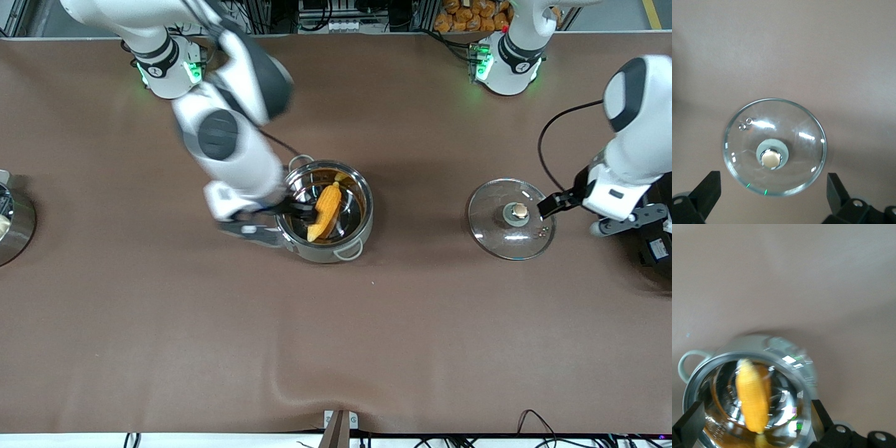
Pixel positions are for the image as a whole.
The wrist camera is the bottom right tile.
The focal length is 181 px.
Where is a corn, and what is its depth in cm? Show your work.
Pixel: (753, 394)
Edge pixels: (740, 399), (764, 393)
Apparent span = √((764 - 740)² + (399 - 393)²) = 25 px
Physical span ≈ 4.7 cm
Depth = focal length × physical span / apparent span = 181 × 4.7 / 25 = 34.0 cm
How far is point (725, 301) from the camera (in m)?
0.409
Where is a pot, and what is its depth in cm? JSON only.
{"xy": [716, 364], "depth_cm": 30.1}
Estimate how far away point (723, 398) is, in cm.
40.1
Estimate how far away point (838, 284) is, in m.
0.375
